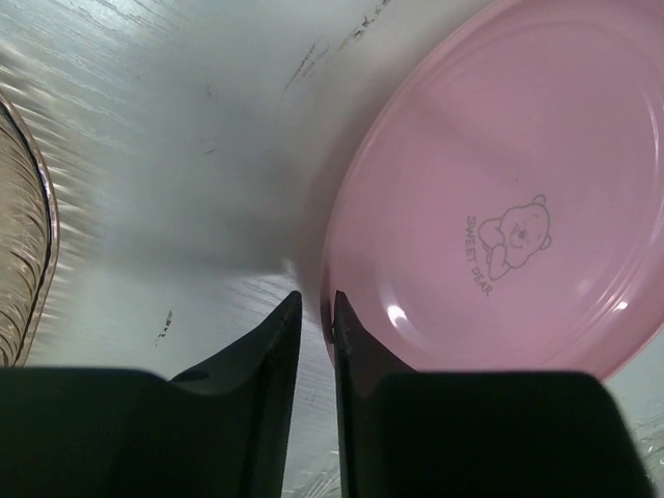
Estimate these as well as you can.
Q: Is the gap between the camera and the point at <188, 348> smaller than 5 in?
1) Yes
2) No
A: 2
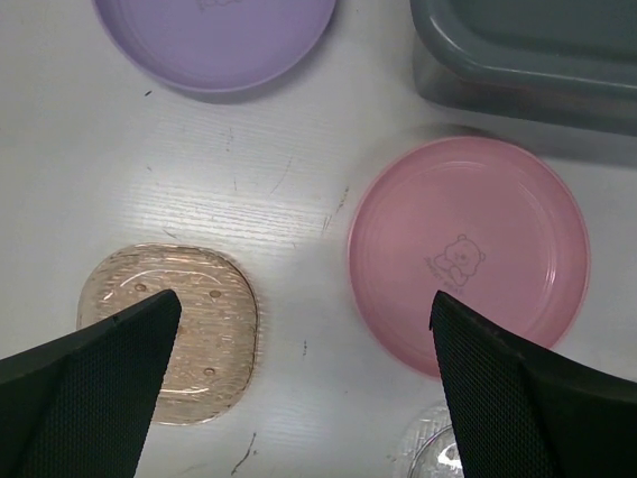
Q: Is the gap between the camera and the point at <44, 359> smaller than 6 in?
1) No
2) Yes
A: 2
